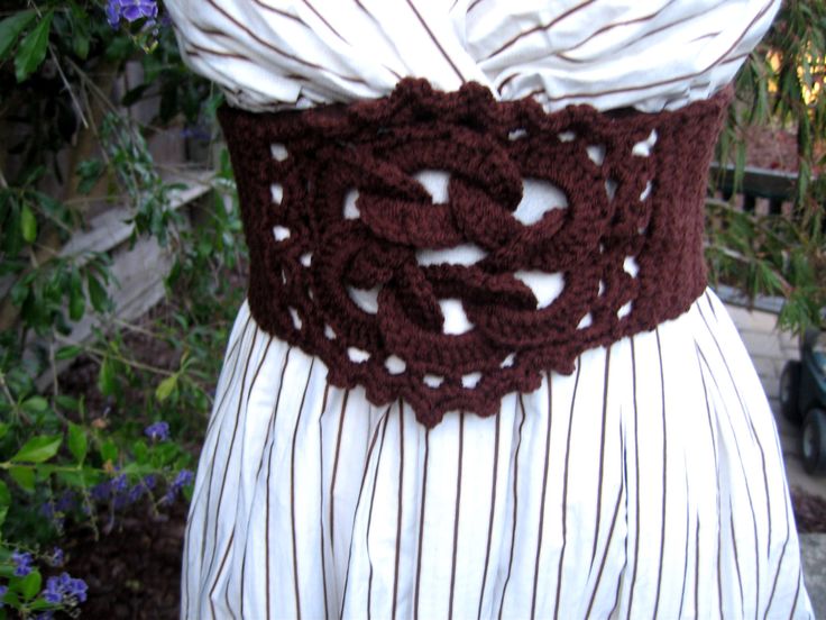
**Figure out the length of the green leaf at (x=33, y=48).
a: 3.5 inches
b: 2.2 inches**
b

